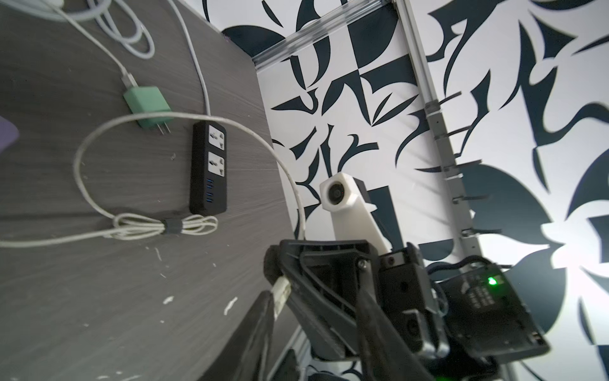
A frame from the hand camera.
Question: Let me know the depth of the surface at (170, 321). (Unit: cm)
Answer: about 27.4cm

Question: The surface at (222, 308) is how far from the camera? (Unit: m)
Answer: about 0.352m

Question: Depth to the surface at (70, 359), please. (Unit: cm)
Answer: about 19.2cm

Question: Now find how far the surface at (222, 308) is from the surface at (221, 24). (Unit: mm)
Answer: about 621mm

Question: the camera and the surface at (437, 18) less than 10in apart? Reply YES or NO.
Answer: NO

